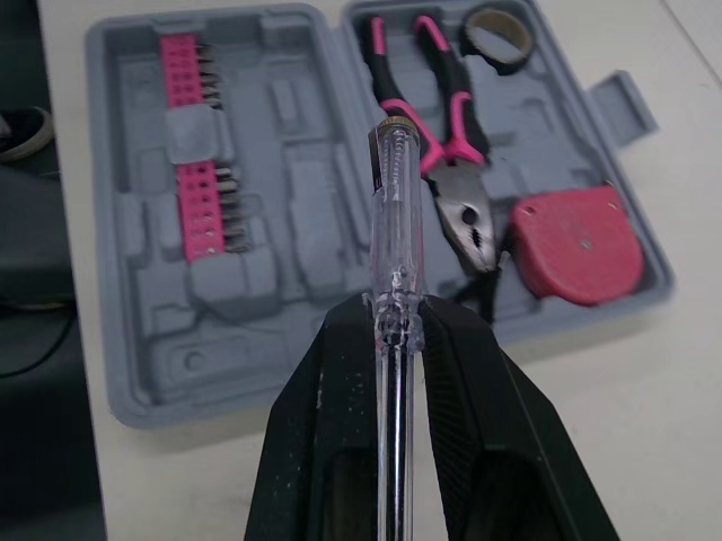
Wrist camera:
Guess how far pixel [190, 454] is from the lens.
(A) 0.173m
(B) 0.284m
A
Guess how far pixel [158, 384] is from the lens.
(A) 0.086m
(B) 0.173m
B
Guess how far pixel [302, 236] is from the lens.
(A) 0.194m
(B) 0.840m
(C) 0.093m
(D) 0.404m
A
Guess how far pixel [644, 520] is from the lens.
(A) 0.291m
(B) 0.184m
B
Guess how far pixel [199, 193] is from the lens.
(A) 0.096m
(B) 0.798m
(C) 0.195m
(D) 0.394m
C
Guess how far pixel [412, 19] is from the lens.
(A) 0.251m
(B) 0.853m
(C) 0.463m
A
